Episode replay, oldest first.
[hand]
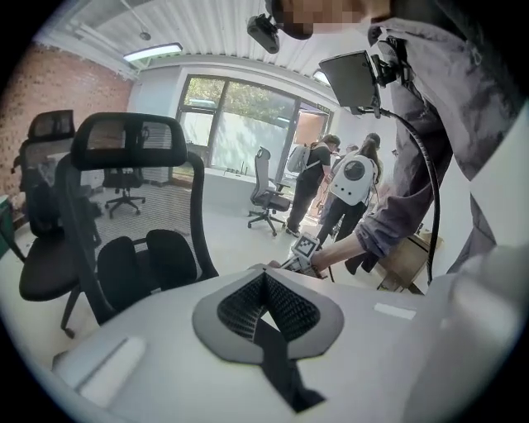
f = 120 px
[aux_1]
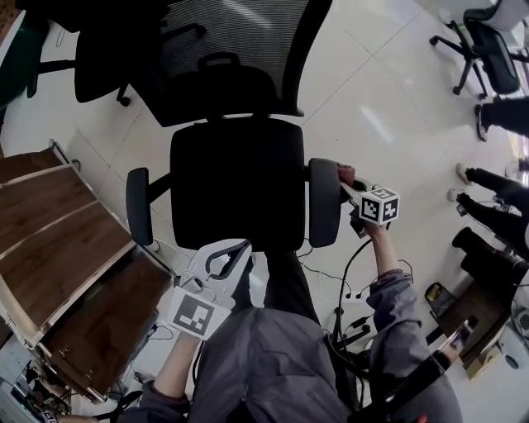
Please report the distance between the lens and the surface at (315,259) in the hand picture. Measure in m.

Around 0.36 meters

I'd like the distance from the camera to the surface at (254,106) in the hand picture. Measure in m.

Around 2.31 meters

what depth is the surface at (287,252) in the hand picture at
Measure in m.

Around 1.51 meters

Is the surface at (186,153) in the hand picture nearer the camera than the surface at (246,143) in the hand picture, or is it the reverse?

The surface at (186,153) in the hand picture

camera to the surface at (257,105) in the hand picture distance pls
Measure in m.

Around 2.31 meters

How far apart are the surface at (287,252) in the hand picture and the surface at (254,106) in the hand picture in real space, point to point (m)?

Around 2.98 meters

